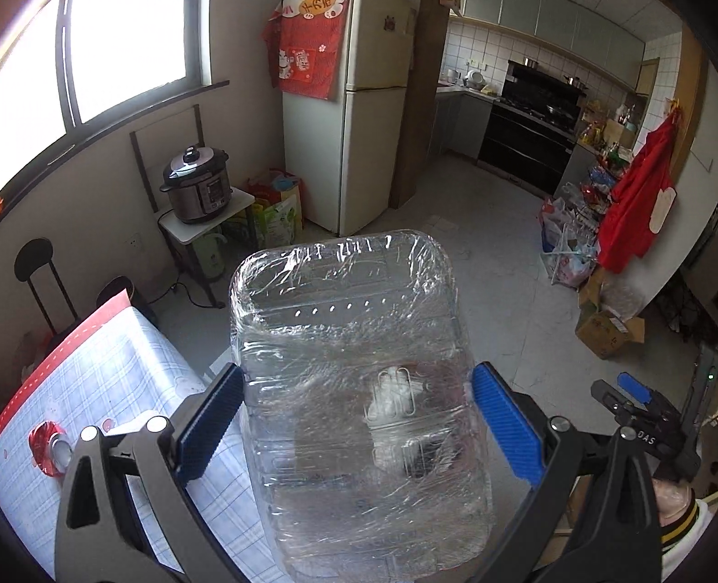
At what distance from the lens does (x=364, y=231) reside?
1.704 meters

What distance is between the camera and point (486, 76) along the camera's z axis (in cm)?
223.6

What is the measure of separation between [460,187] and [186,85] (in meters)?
2.208

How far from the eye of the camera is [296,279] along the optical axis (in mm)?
134

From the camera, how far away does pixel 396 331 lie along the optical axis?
12.7cm

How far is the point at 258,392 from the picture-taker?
0.112 metres

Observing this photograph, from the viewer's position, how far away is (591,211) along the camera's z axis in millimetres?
1676

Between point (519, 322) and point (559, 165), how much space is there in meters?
1.926

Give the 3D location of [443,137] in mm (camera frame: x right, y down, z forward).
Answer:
(847, -1541, 2419)

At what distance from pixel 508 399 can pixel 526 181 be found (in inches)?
122.41

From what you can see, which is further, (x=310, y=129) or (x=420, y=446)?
(x=310, y=129)

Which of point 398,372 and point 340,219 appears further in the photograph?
point 340,219

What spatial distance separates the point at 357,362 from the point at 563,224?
2.254m

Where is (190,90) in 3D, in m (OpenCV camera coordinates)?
(-0.787, -0.935, 0.880)

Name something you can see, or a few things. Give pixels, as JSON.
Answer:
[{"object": "clear plastic container", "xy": [354, 383]}]

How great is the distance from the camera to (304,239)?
5.278 ft

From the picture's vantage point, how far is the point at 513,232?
1903 millimetres

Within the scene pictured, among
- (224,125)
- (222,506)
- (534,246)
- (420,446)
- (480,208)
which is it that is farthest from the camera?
(480,208)
